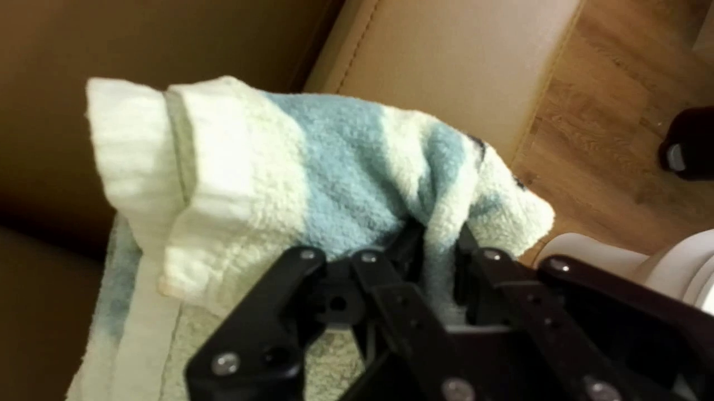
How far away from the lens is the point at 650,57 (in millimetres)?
1093

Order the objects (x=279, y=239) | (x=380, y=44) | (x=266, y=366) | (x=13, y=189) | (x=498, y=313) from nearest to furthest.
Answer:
(x=266, y=366) → (x=498, y=313) → (x=279, y=239) → (x=380, y=44) → (x=13, y=189)

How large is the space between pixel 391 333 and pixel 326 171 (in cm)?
6.9

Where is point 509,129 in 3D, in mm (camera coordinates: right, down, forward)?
(73, -35, 200)

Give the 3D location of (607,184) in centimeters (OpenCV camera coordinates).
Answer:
(65.5, -4.5, 108.1)

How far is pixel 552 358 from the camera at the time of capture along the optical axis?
81 mm

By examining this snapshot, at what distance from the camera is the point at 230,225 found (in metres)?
0.13

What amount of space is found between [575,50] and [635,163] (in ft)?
1.15

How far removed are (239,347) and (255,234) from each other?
52 mm

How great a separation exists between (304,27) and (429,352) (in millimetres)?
360

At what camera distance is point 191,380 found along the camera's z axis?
79 mm

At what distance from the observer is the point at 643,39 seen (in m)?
1.08

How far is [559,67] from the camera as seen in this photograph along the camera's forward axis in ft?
3.32

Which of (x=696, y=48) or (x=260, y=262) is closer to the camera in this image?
(x=260, y=262)

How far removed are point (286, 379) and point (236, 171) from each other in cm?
7.1

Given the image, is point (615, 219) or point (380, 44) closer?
point (380, 44)

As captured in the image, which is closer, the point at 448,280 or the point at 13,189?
the point at 448,280

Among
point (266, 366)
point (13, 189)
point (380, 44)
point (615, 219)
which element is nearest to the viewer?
point (266, 366)

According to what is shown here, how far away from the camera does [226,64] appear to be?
363mm

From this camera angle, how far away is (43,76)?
32.8cm

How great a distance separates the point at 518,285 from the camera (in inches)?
4.23

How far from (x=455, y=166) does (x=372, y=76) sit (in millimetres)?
61

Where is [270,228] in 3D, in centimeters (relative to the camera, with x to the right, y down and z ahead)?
(-2.9, 0.9, 13.4)
